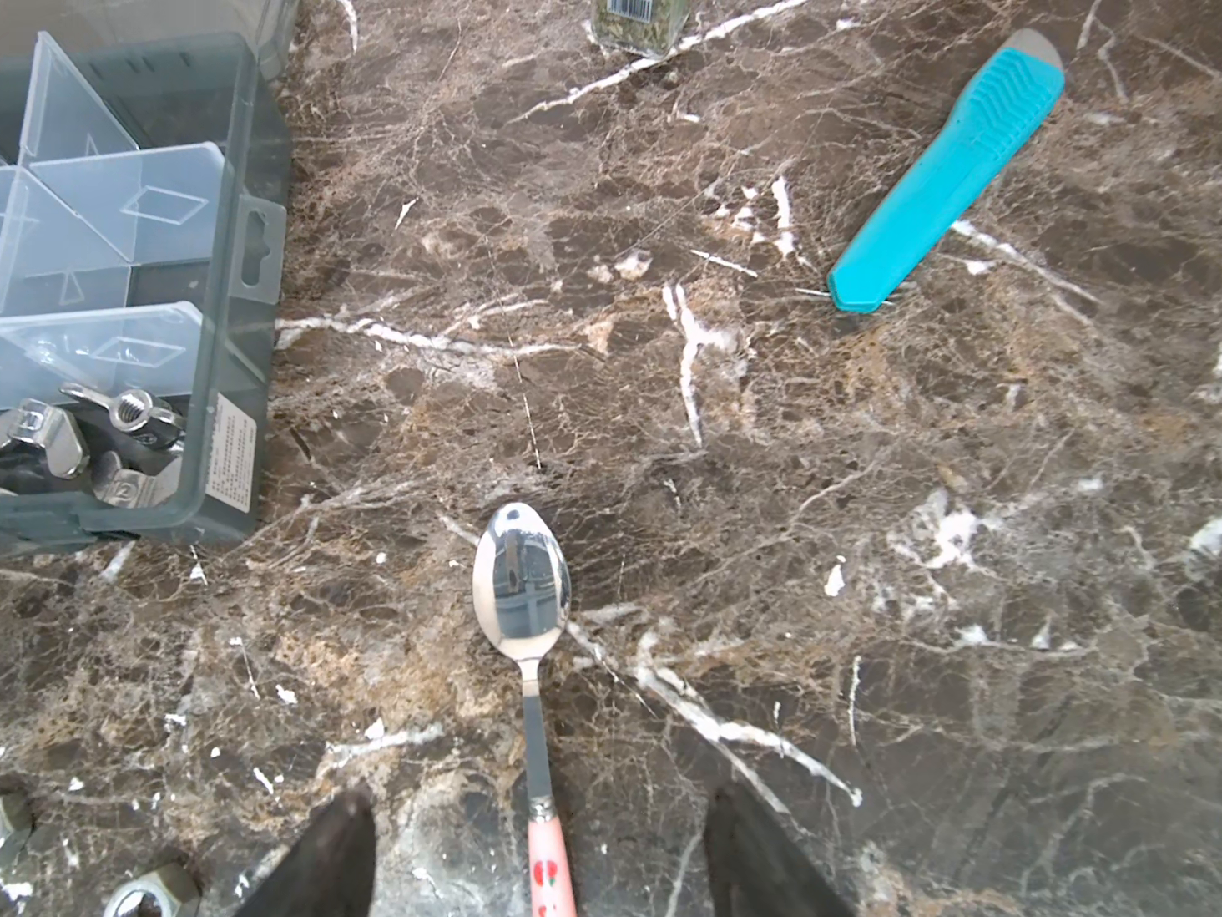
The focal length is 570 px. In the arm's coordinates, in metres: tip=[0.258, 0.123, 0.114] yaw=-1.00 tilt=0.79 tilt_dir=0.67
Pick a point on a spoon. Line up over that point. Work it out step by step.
Spoon: at (518, 572)
Where the gripper would land: (568, 752)
Offset right in the image ≈ -0.015 m
Offset up in the image ≈ 0.055 m
Image right, in the arm's axes = (cos(yaw), sin(yaw)) = (cos(-1.00), sin(-1.00)) = (0.540, -0.841)
Image up, in the arm's axes = (-sin(yaw), cos(yaw)) = (0.841, 0.540)
Move = offset right × image right + offset up × image up = -0.015 × (0.540, -0.841) + 0.055 × (0.841, 0.540) = (0.038, 0.042) m
Target = tip + move = (0.258, 0.123) + (0.038, 0.042) = (0.296, 0.165) m
Length of the move = √(0.038² + 0.042²) = 0.057 m
Already lined up (within 0.02 m)? 0.057 ≥ 0.02, so no
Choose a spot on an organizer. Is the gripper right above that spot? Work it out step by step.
Organizer: at (12, 227)
Where the gripper would land: (568, 752)
Offset right in the image ≈ -0.192 m
Offset up in the image ≈ 0.167 m
Image right, in the arm's axes = (cos(yaw), sin(yaw)) = (cos(-1.00), sin(-1.00)) = (0.540, -0.841)
Image up, in the arm's axes = (-sin(yaw), cos(yaw)) = (0.841, 0.540)
Move = offset right × image right + offset up × image up = -0.192 × (0.540, -0.841) + 0.167 × (0.841, 0.540) = (0.037, 0.252) m
Target = tip + move = (0.258, 0.123) + (0.037, 0.252) = (0.295, 0.375) m
Length of the move = √(0.037² + 0.252²) = 0.255 m
Lined up (within 0.02 m)? 0.255 ≥ 0.02, so no
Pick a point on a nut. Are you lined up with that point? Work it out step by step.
Nut: at (150, 909)
Where the gripper would land: (568, 752)
Offset right in the image ≈ -0.141 m
Offset up in the image ≈ -0.046 m
Image right, in the arm's axes = (cos(yaw), sin(yaw)) = (cos(-1.00), sin(-1.00)) = (0.540, -0.841)
Image up, in the arm's axes = (-sin(yaw), cos(yaw)) = (0.841, 0.540)
Move = offset right × image right + offset up × image up = -0.141 × (0.540, -0.841) + (-0.046) × (0.841, 0.540) = (-0.115, 0.094) m
Target = tip + move = (0.258, 0.123) + (-0.115, 0.094) = (0.143, 0.217) m
Length of the move = √((-0.115)² + 0.094²) = 0.149 m
Lined up (within 0.02 m)? 0.149 ≥ 0.02, so no
